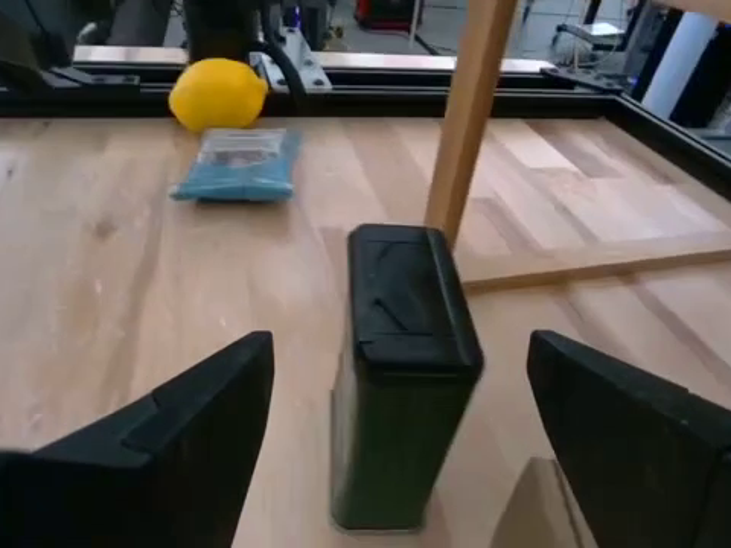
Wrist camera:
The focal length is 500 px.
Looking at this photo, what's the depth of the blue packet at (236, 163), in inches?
Somewhere near 12.1 in.

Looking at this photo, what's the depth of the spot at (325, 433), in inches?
Somewhere near 7.3 in.

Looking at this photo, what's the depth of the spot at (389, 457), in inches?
Somewhere near 5.1 in.

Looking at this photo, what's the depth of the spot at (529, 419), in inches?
Somewhere near 7.9 in.

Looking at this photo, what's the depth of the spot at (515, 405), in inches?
Somewhere near 8.1 in.

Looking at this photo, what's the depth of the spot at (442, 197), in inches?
Somewhere near 8.8 in.

